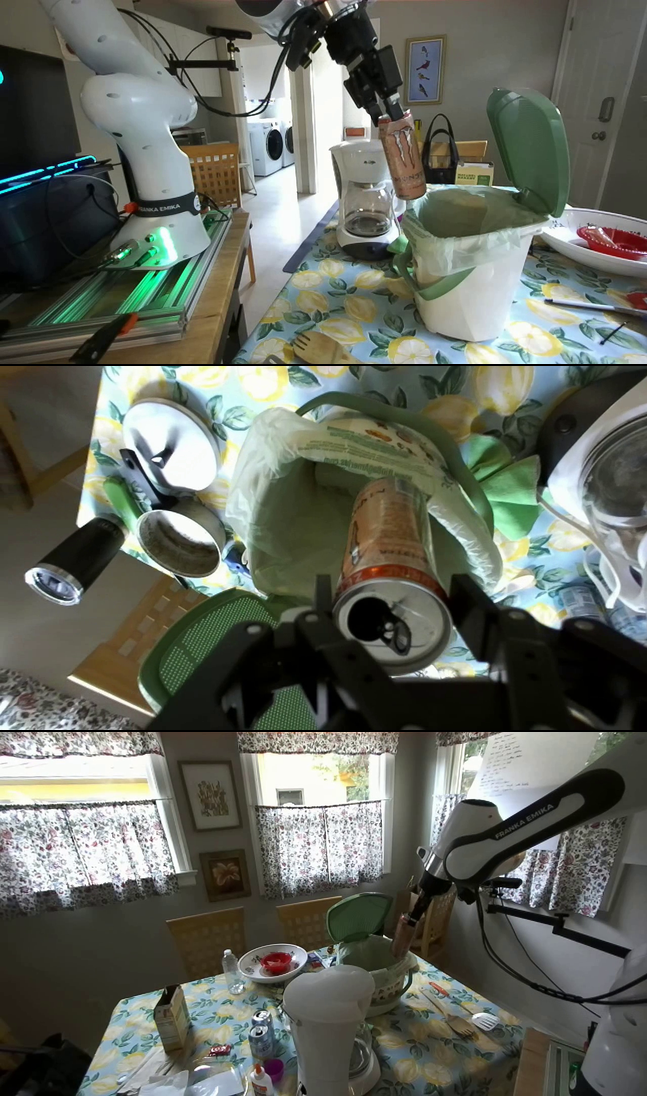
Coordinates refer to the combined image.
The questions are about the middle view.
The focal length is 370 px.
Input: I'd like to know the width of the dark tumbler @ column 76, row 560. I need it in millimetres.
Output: ~90 millimetres
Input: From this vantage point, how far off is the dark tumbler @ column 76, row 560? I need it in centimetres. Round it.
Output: ~67 centimetres
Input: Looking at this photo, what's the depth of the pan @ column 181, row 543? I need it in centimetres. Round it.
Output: ~77 centimetres
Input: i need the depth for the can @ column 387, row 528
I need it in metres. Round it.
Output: ~0.19 metres
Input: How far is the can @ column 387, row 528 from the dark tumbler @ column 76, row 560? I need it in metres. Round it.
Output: ~0.69 metres
